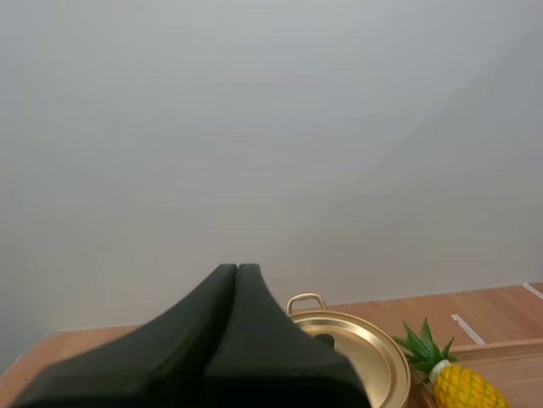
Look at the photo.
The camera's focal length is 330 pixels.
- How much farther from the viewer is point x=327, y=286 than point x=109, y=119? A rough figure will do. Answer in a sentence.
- Compared with point x=109, y=119, point x=327, y=286 is farther from the lens by 107 mm.
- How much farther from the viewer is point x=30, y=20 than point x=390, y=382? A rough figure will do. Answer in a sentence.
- Compared with point x=390, y=382, point x=30, y=20 is farther from the lens by 79 mm.
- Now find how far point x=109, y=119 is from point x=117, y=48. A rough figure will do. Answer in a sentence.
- distance from point x=117, y=48 to point x=109, y=119 is roughly 91 mm
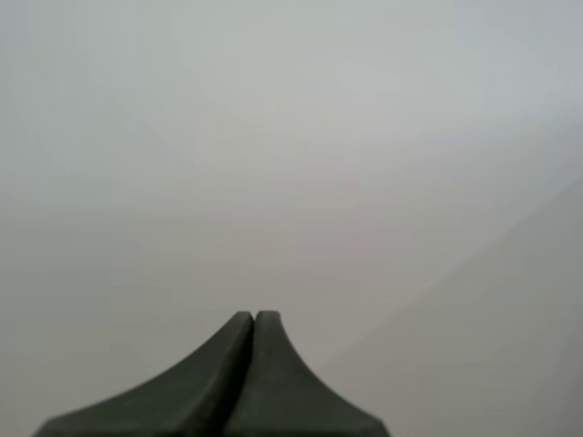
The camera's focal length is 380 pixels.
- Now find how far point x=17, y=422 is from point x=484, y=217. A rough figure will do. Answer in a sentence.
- distance from point x=484, y=217 to point x=17, y=422 is roughly 561 mm
